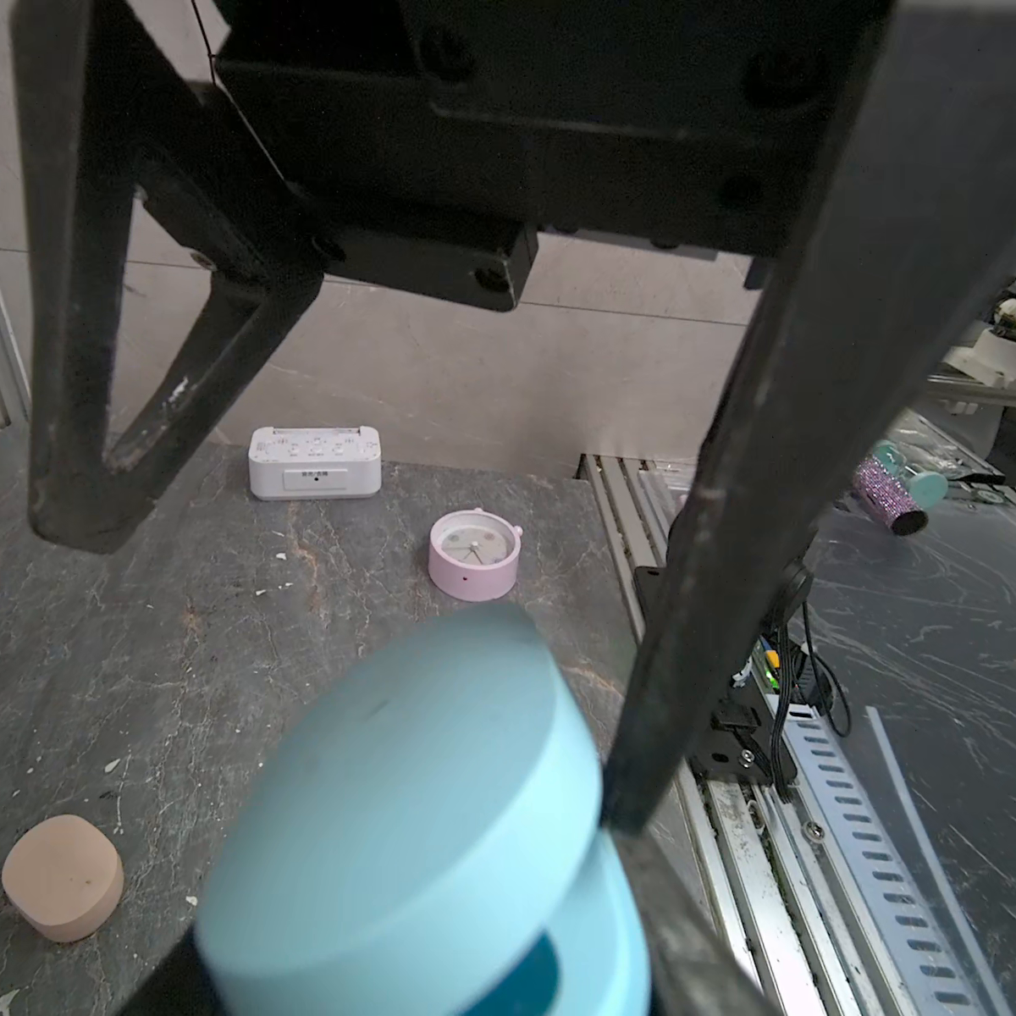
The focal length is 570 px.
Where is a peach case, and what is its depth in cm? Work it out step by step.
Location: (61, 875)
Endpoints: (22, 835), (107, 919)
Apparent size = √((107 - 22)² + (919 - 835)²) = 120 px
Actual size ≈ 6.2 cm
Distance from the camera = focal length × actual size / apparent size = 570 × 6.2 / 120 = 29.4 cm
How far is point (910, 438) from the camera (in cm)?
86.2
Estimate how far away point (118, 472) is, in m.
0.099
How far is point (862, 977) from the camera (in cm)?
30.2
